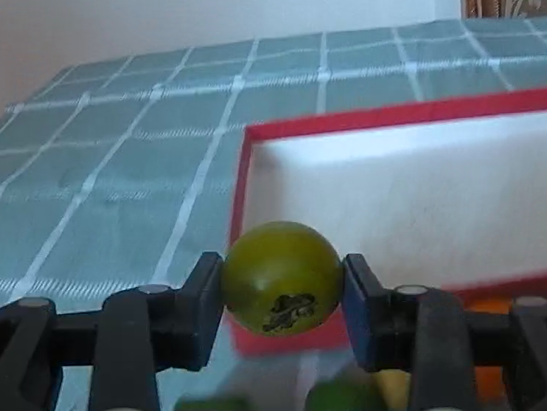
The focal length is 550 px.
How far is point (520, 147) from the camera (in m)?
0.371
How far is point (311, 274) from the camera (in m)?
0.126
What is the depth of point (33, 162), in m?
0.464
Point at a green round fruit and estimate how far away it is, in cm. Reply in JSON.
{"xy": [281, 275], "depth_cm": 12.5}
